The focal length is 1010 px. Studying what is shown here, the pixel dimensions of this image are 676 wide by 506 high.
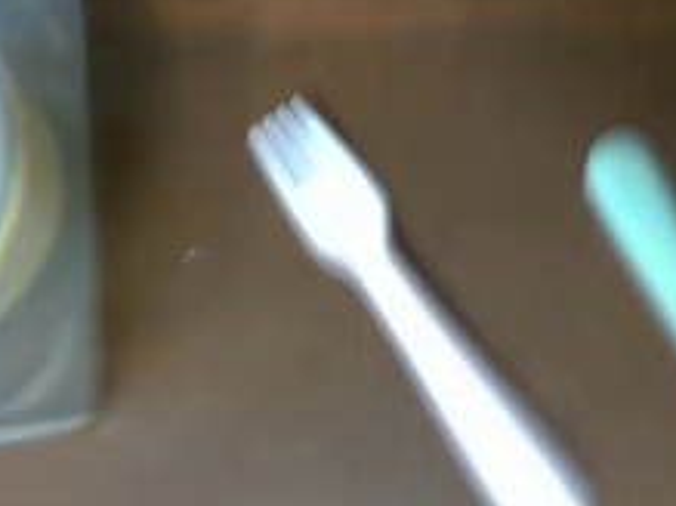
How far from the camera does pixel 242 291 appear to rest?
0.334 meters

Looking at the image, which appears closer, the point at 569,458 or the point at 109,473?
the point at 569,458

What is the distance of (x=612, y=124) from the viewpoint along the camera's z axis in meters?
0.311

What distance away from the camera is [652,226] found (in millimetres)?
299

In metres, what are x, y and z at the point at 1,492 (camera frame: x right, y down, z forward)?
(-0.103, 0.076, 0.343)

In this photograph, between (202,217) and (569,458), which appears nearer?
(569,458)

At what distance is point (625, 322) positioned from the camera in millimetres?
301

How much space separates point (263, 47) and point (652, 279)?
149 mm

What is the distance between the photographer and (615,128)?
310mm

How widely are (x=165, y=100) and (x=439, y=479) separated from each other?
0.154 metres

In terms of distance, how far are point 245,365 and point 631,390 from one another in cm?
12.2

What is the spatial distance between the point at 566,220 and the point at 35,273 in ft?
0.551

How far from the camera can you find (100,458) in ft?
1.105

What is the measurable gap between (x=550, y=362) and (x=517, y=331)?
0.014m

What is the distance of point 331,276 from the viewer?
327mm

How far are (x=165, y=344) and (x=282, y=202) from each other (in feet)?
0.192

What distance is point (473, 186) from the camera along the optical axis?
320mm

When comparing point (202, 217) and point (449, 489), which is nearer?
point (449, 489)

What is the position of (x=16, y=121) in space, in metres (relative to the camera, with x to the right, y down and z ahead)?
(-0.087, -0.037, 0.309)

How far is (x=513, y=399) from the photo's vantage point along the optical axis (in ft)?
1.003

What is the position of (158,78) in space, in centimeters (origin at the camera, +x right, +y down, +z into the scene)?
(-5.6, -5.7, 35.2)
